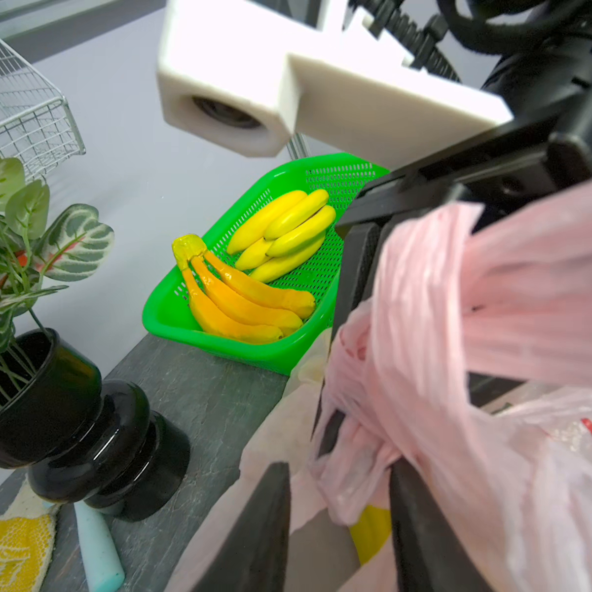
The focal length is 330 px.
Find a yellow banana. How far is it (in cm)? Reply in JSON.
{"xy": [291, 241], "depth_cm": 48.7}
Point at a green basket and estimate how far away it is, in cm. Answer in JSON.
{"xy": [337, 173], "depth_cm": 56.3}
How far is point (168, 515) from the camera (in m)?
0.326
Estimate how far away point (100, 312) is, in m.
0.531
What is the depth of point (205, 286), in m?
0.455
